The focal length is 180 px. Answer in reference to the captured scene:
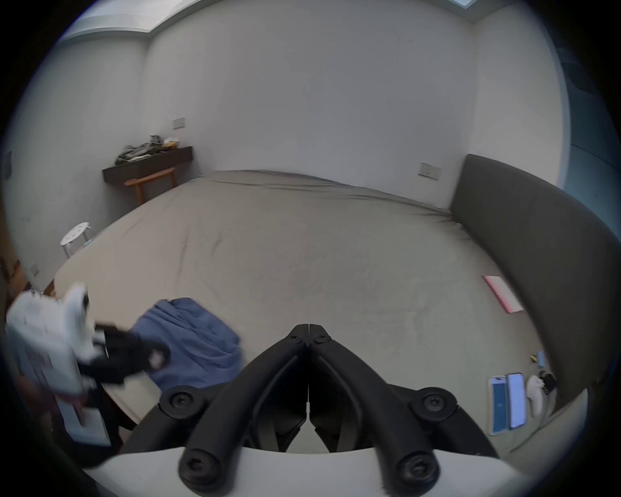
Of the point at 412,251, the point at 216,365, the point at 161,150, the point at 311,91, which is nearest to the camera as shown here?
the point at 216,365

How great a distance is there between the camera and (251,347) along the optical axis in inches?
11.93

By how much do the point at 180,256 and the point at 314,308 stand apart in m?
0.43

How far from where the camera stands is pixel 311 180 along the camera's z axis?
1.23m

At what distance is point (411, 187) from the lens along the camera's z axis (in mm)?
1188

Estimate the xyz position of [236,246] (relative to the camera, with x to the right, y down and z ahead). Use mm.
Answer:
(-233, -6, 547)

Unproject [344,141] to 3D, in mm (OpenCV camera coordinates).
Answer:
(238, -741, 1122)

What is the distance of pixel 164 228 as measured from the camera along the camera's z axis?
0.59 meters

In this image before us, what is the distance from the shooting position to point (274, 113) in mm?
1080

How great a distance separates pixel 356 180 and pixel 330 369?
53.25 inches

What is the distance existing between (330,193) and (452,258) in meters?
0.74

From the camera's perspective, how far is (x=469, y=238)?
32.57 inches

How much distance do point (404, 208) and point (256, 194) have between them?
2.895ft

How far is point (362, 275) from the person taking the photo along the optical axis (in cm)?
49.9

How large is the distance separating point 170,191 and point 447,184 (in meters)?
1.98

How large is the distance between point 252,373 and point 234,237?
0.58 m

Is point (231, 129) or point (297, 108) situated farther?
point (231, 129)

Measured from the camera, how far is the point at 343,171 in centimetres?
124.1

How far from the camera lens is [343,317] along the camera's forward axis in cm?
38.1

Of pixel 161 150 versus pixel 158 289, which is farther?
pixel 161 150

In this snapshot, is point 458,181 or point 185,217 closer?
point 185,217

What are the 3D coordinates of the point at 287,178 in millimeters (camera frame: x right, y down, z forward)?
(-162, -494, 1229)

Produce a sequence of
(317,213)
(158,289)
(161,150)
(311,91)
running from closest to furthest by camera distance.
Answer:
(158,289) < (317,213) < (311,91) < (161,150)
